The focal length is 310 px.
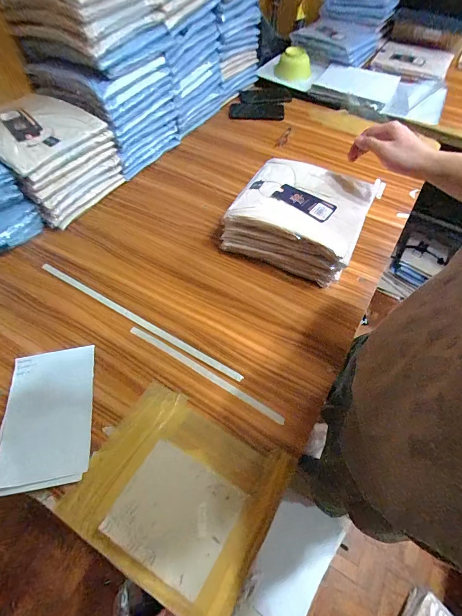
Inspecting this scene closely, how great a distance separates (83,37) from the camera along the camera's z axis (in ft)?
1.99

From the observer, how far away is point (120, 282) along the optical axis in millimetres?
651

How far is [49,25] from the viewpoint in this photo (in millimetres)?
632

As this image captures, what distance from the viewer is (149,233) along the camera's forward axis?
725mm

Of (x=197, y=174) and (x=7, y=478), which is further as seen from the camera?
(x=197, y=174)

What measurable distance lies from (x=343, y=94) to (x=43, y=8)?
85.2 centimetres

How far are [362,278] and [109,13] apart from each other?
0.73 m

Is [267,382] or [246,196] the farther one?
[246,196]

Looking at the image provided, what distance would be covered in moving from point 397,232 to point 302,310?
0.33 metres

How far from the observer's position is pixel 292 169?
2.139 ft

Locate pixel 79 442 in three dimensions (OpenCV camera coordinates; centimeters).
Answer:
(-23.0, 20.8, 49.5)

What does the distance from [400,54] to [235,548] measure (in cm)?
156.9

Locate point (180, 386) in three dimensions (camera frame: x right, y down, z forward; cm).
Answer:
(-8.2, 13.3, 53.3)

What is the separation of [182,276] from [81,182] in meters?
0.32

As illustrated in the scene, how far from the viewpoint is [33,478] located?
1.492ft

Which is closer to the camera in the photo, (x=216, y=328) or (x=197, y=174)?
(x=216, y=328)

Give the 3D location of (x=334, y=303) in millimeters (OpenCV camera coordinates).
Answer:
(210, -9, 607)

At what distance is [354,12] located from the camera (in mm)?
1125

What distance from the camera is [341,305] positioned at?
60.2cm

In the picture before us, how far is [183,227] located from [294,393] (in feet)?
1.45

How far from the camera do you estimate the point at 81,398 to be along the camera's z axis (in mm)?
528

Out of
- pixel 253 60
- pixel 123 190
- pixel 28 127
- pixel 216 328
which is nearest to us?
pixel 216 328

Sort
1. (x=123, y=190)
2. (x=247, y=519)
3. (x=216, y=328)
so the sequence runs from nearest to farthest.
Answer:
(x=247, y=519) → (x=216, y=328) → (x=123, y=190)
